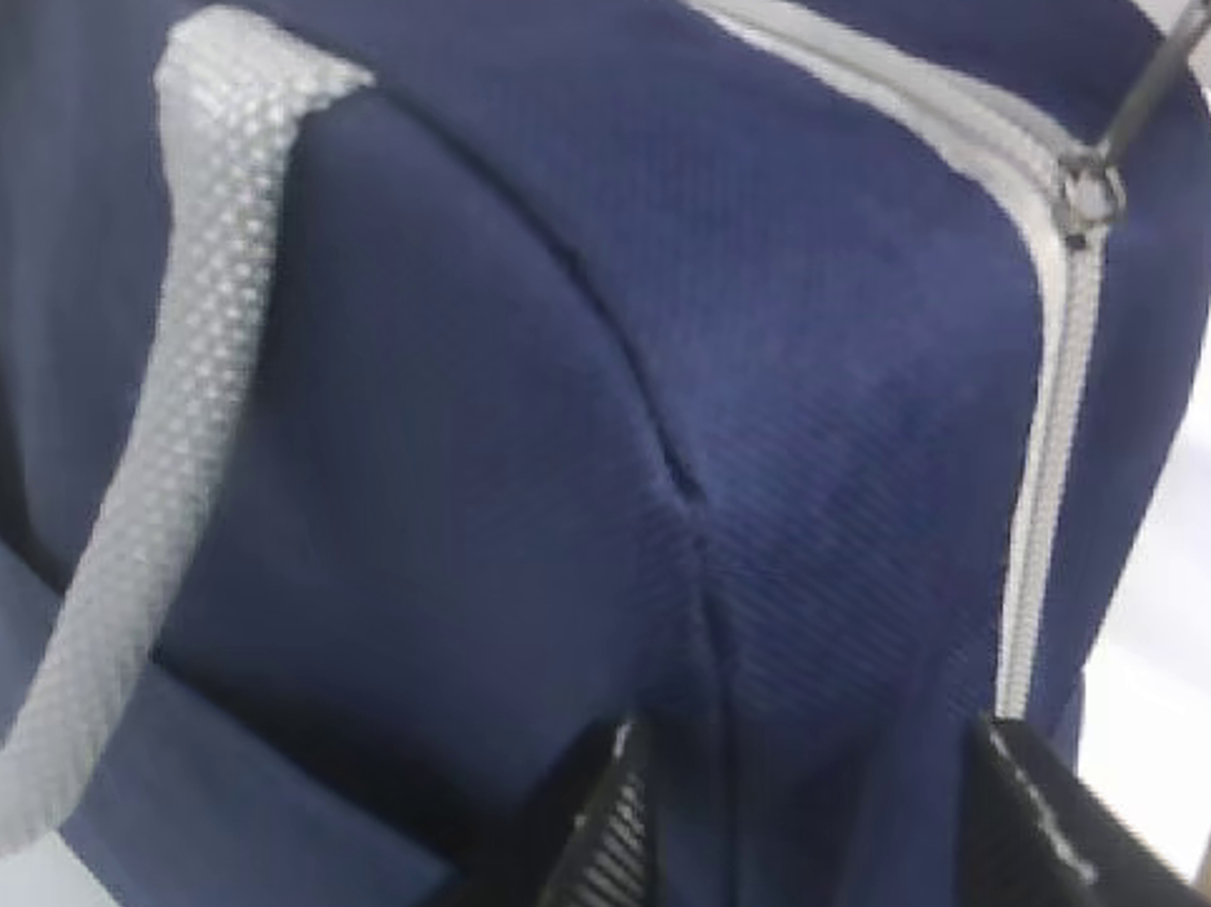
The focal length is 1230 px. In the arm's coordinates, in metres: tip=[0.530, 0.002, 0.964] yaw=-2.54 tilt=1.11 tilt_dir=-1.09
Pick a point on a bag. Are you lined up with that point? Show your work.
Bag: pixel (740, 299)
Going straight down, the gripper lands at: (816, 847)
Error right in the image: about -0.018 m
Error up in the image: about 0.027 m
Image right, in the arm's axes = (cos(yaw), sin(yaw)) = (cos(-2.54), sin(-2.54)) = (-0.824, -0.566)
Image up, in the arm's axes = (-sin(yaw), cos(yaw)) = (0.566, -0.824)
Move = error right * image right + error up * image up = -0.018 * (-0.824, -0.566) + 0.027 * (0.566, -0.824) = (0.030, -0.012) m
New position = tip + move = (0.530, 0.002) + (0.030, -0.012) = (0.560, -0.010) m
Distance to move = sqrt(0.030^2 + (-0.012)^2) = 0.032 m
Lined up (within 0.02 m)? 0.032 >= 0.02, so no
